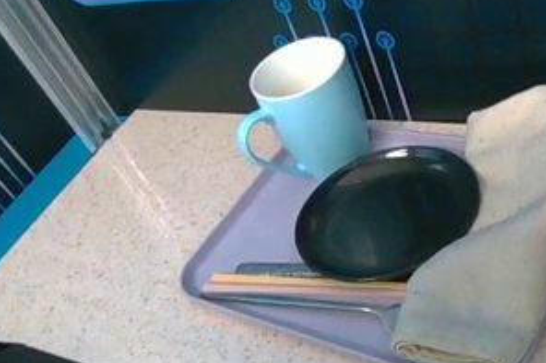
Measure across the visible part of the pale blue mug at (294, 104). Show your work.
True span ≈ 11.6 cm
Opposite edges: (276, 50), (320, 179)
Span in the image = √((320 − 276)² + (179 − 50)²) = 136 px
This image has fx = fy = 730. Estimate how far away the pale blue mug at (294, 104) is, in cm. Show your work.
Distance = focal length × true span / span in the image = 730 × 11.6 / 136 = 62.3 cm
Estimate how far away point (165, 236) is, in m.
0.676
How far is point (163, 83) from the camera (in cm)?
80.6
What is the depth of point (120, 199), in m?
0.744
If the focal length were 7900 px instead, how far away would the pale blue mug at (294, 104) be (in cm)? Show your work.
Distance = focal length × true span / span in the image = 7900 × 11.6 / 136 = 673.8 cm
